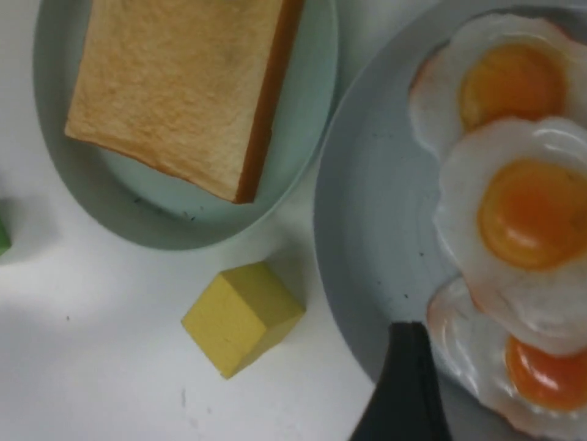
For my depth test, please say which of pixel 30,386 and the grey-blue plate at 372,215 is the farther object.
Seen from the camera, of pixel 30,386 and the grey-blue plate at 372,215 the further one is pixel 30,386.
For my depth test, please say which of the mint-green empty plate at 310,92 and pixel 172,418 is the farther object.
Seen from the camera, of the mint-green empty plate at 310,92 and pixel 172,418 the further one is pixel 172,418.
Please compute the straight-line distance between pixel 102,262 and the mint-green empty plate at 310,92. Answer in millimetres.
Measured point to point, pixel 102,262 and the mint-green empty plate at 310,92 are 167 millimetres apart.
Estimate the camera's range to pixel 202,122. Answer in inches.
Pixel 202,122 lies at roughly 10.8 inches from the camera.
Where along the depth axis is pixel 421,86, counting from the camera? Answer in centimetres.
In this image, the depth of pixel 421,86 is roughly 22.7 centimetres.
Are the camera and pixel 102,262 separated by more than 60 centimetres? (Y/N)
N
